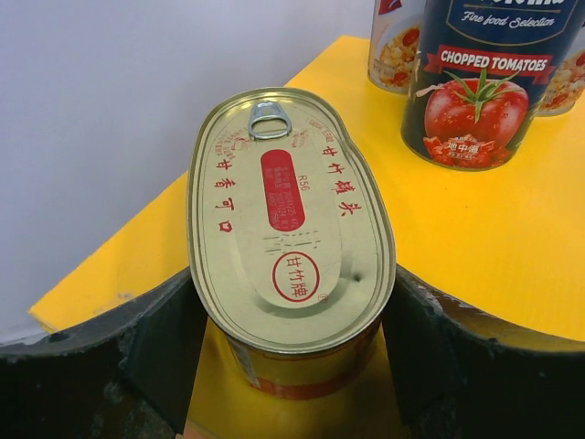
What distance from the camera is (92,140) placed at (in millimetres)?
366

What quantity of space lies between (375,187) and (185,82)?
0.953 feet

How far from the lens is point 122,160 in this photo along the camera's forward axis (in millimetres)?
390

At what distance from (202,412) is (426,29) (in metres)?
0.201

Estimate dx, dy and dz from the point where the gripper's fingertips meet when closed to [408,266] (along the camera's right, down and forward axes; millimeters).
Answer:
(53, 3, 15)

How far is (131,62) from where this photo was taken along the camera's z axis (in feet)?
1.076

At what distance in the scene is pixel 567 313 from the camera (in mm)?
145

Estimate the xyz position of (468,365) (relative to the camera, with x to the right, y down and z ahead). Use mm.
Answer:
(33, 28, 68)

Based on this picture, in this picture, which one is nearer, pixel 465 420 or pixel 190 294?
pixel 465 420

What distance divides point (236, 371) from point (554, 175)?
0.669 feet

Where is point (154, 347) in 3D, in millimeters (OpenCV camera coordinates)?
(-36, 32, 89)

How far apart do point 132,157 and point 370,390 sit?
360mm

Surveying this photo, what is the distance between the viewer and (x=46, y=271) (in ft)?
1.519

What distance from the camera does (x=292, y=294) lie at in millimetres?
108

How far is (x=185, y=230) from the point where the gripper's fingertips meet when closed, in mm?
68

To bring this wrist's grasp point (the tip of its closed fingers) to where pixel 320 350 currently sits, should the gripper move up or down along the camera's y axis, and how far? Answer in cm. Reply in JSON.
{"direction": "down", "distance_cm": 1.7}

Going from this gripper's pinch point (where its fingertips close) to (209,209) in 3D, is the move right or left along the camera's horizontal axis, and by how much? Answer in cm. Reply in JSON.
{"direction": "left", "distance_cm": 3.0}

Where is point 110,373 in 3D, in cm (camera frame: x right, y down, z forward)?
(-3.6, 3.0, 6.8)

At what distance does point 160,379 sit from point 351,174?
0.094 meters

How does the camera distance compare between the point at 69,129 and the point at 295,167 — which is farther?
the point at 69,129

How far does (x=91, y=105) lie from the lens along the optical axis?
0.343 meters

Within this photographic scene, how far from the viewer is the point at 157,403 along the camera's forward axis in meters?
0.091

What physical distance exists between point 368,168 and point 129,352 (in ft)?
0.337

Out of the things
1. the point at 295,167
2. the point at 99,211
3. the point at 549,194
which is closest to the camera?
the point at 295,167

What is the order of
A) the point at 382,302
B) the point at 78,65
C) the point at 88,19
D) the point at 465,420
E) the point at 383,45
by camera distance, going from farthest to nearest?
the point at 78,65 → the point at 88,19 → the point at 383,45 → the point at 382,302 → the point at 465,420

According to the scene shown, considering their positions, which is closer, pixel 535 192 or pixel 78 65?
pixel 535 192

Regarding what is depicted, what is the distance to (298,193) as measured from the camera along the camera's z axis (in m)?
0.133
